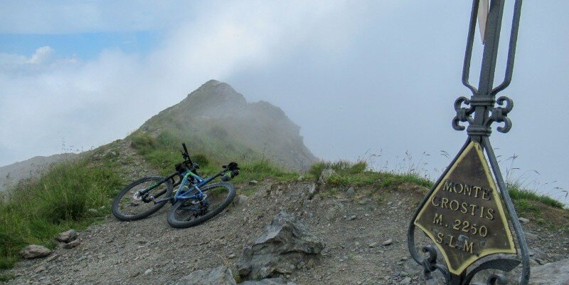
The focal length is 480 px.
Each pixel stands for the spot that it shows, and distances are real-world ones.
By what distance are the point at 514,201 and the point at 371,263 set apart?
2.64m

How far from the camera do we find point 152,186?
30.6 ft

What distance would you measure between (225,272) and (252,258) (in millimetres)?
789

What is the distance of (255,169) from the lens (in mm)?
10695

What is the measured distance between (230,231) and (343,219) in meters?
1.75

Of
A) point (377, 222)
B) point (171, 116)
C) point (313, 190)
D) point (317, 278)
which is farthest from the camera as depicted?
point (171, 116)

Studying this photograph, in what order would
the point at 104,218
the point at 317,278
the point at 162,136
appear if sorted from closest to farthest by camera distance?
the point at 317,278 < the point at 104,218 < the point at 162,136

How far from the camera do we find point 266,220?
7180mm

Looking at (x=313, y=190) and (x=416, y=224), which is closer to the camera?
(x=416, y=224)

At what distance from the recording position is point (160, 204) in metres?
8.94

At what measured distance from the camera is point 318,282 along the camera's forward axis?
16.7 ft

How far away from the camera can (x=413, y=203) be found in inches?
258

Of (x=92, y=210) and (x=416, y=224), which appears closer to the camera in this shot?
(x=416, y=224)

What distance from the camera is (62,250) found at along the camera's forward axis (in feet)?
25.7

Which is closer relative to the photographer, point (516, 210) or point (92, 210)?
point (516, 210)

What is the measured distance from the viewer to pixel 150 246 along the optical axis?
291 inches

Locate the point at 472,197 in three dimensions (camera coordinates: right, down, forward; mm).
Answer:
(1293, 374, 3293)

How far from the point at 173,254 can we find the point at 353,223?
2.57 m

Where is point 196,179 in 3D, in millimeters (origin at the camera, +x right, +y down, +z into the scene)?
(-1633, 694, 8906)

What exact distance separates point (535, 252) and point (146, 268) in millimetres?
4769

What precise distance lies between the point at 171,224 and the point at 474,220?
5.78 meters

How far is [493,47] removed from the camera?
335 cm

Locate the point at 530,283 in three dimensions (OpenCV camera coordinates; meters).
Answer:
(1.91, 1.10, 3.72)
